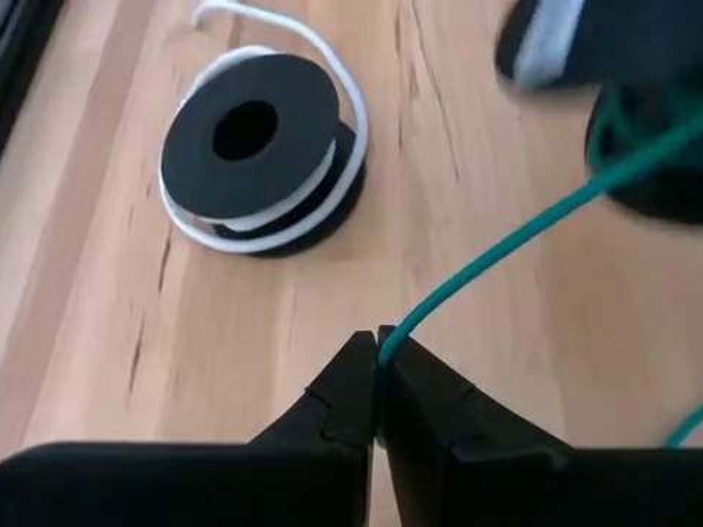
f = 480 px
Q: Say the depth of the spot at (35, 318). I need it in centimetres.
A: Approximately 20.2 cm.
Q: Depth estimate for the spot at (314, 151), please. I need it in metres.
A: Approximately 0.150 m.
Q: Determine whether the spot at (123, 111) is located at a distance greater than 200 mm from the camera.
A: Yes.
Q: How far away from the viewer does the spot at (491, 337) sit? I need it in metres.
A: Approximately 0.145 m.
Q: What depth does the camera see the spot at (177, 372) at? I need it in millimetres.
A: Approximately 171 mm.
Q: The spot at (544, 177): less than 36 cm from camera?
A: Yes.
